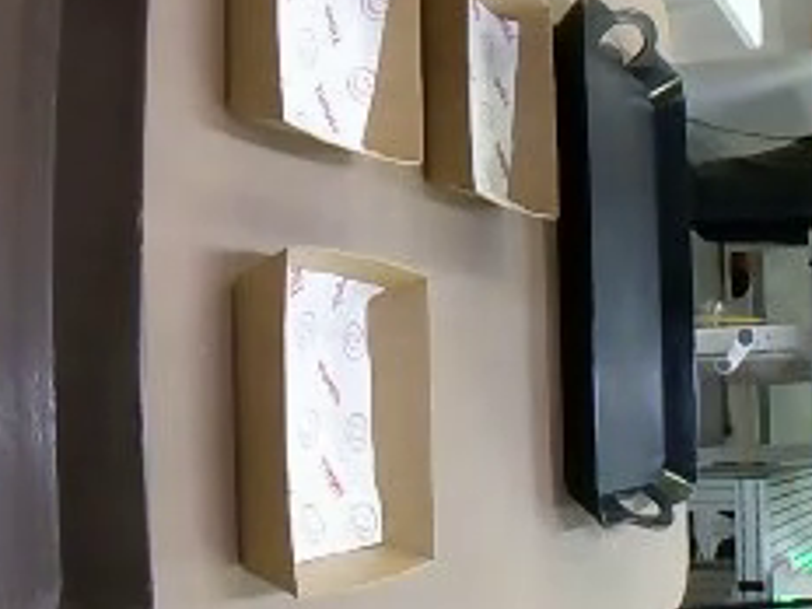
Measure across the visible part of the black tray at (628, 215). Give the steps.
True size ≈ 40.1 cm
Edges: (618, 11), (632, 518)
Apparent size = √((632 - 618)² + (518 - 11)²) = 507 px
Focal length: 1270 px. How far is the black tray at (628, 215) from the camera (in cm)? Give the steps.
Depth = focal length × true size / apparent size = 1270 × 40.1 / 507 = 100.4 cm
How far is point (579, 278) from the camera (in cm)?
87.1
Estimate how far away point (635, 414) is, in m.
1.000
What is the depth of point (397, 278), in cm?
61.6
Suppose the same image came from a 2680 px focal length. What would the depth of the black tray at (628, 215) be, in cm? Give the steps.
Depth = focal length × true size / apparent size = 2680 × 40.1 / 507 = 212.0 cm
